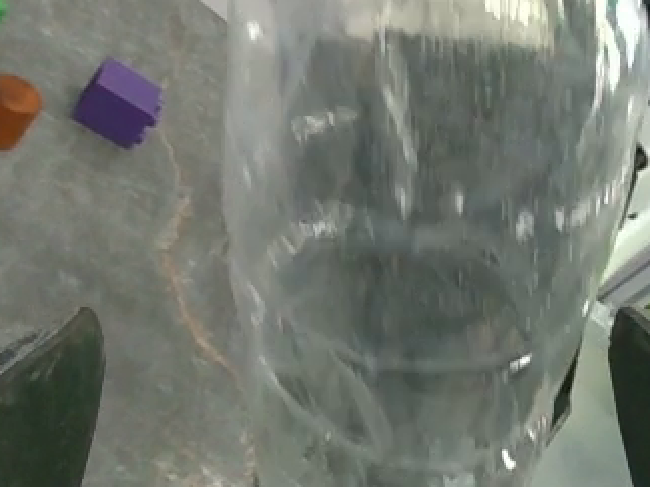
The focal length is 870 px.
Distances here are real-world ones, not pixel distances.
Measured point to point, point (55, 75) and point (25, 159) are 8.3 cm apart.
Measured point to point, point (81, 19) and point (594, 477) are 49.6 cm apart.
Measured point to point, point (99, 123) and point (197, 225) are 8.4 cm apart.
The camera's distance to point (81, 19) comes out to 59.3 cm.
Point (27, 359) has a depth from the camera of 12.0 cm.
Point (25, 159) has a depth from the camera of 47.7 cm.
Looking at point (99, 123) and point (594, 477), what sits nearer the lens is point (99, 123).
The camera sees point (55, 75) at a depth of 53.7 cm.
